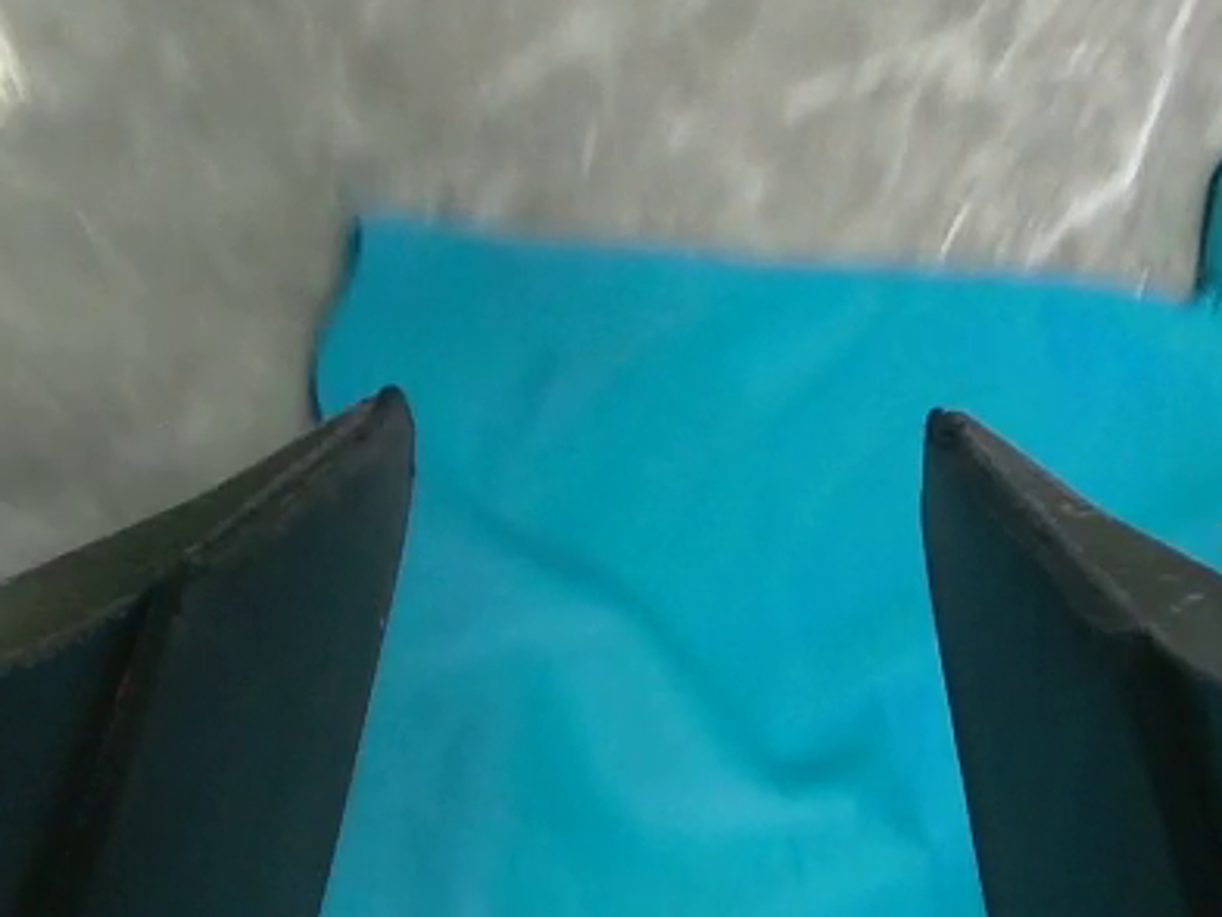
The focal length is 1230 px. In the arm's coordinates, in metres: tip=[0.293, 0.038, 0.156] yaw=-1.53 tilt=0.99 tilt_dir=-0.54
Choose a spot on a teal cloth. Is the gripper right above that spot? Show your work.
Teal cloth: pixel (659, 790)
Going straight down, the gripper lands at: (243, 304)
Error right in the picture ~ 0.109 m
Error up in the picture ~ -0.147 m
Picture right, in the arm's axes = (cos(yaw), sin(yaw)) = (cos(-1.53), sin(-1.53)) = (0.041, -0.999)
Picture up, in the arm's axes = (-sin(yaw), cos(yaw)) = (0.999, 0.041)
Move = error right * picture right + error up * picture up = 0.109 * (0.041, -0.999) + (-0.147) * (0.999, 0.041) = (-0.142, -0.115) m
New position = tip + move = (0.293, 0.038) + (-0.142, -0.115) = (0.151, -0.077) m
Length of the move = sqrt((-0.142)**2 + (-0.115)**2) = 0.183 m
Lined up (within 0.02 m)? 0.183 >= 0.02, so no
